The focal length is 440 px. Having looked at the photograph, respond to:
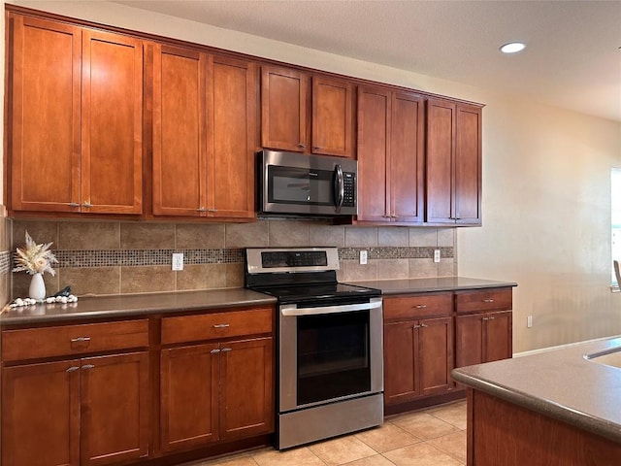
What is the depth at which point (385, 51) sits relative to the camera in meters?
3.53

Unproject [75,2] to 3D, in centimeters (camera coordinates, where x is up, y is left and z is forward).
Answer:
(141, 144, 271)

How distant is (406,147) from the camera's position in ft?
11.6

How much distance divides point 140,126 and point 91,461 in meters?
1.78

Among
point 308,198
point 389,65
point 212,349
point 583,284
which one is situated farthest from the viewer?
point 583,284

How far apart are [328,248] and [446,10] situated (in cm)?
181

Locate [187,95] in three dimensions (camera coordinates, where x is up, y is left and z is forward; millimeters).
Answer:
(827, 739, 2674)

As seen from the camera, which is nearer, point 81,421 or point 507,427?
point 507,427

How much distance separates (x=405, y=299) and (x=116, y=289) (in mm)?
1935

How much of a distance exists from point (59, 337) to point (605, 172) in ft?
19.4

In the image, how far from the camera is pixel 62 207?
2350 millimetres

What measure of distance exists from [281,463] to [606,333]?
4662 mm

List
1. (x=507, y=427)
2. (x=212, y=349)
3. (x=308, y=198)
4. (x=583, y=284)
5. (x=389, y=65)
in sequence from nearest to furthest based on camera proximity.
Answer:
(x=507, y=427) → (x=212, y=349) → (x=308, y=198) → (x=389, y=65) → (x=583, y=284)

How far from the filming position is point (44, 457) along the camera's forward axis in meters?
2.09

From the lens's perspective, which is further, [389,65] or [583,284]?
[583,284]

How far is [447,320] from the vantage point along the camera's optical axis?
3.35m

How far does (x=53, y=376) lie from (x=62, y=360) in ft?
0.26

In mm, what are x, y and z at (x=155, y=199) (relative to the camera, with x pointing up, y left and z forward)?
(194, 896, 2570)

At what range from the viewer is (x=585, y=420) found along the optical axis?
94 centimetres

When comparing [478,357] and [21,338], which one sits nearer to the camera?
[21,338]

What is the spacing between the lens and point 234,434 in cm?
255

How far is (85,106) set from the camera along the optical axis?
242 cm

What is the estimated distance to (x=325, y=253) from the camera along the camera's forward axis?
135 inches
